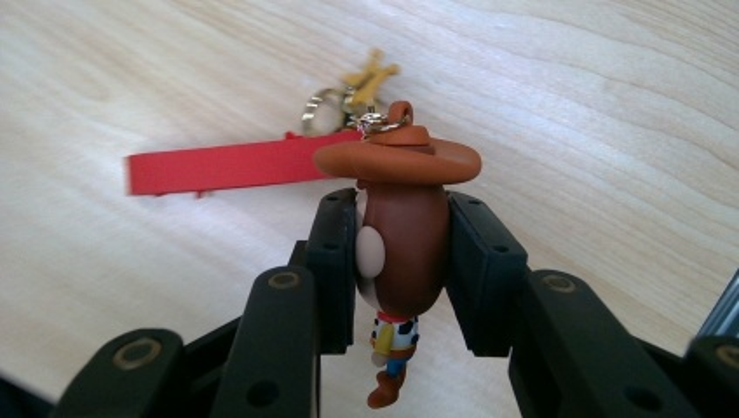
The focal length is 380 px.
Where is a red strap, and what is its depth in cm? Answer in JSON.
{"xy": [199, 169], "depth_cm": 15.2}
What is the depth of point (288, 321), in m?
0.060
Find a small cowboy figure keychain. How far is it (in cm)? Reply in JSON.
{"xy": [401, 162], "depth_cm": 8.6}
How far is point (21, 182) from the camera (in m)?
0.165
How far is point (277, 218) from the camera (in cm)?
16.5
